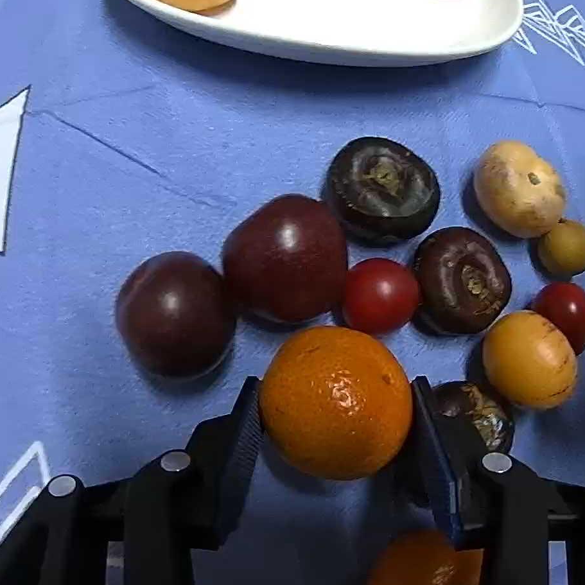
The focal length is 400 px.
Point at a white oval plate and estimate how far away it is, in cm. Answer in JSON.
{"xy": [323, 17], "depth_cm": 17.1}
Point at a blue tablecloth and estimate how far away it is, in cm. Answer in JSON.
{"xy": [142, 120], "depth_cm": 14.4}
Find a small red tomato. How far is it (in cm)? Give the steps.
Pixel: (379, 295)
Endpoints: (344, 292), (418, 303)
Span in the image = √((418 - 344)² + (303 - 292)²) = 75 px
Actual span ≈ 2.6 cm
Depth = focal length · actual span / span in the image = 400 · 2.6 / 75 = 13.9 cm
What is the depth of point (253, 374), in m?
0.133
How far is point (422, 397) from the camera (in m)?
0.107
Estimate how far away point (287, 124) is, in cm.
15.8
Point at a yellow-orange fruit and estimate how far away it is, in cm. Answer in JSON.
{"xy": [528, 358], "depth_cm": 12.5}
